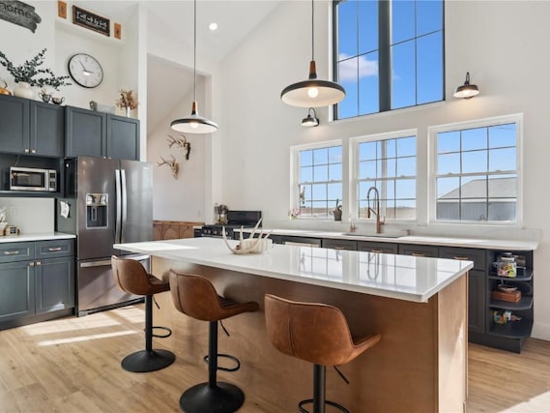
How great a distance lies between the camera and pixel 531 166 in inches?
137

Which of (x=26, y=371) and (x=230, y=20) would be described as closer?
(x=26, y=371)

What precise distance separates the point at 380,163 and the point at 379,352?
323cm

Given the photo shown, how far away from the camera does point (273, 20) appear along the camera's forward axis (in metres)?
5.59

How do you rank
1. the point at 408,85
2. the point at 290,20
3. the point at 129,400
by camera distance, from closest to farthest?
the point at 129,400, the point at 408,85, the point at 290,20

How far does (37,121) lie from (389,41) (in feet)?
14.3

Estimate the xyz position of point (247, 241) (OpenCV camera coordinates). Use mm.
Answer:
(-201, 256, 2564)

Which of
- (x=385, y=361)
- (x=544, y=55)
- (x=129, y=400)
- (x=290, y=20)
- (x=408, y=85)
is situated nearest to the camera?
(x=385, y=361)

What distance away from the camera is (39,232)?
420 centimetres

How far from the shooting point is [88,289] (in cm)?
405

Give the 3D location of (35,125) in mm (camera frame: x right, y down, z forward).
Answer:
(-2692, -912, 3835)

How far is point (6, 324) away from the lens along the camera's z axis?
352 cm

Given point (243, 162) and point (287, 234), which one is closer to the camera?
point (287, 234)

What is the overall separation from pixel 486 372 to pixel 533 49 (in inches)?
119

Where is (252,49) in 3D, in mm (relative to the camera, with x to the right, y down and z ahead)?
(-377, -2629, 5843)

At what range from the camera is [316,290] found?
6.67ft

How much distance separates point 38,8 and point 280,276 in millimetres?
4783

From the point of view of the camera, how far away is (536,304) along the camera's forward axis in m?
3.43

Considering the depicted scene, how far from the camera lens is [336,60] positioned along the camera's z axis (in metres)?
5.03

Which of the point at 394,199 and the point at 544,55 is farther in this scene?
the point at 394,199

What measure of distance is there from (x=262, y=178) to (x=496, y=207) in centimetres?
325

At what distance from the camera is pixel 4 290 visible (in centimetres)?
346

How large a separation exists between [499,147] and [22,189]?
524cm
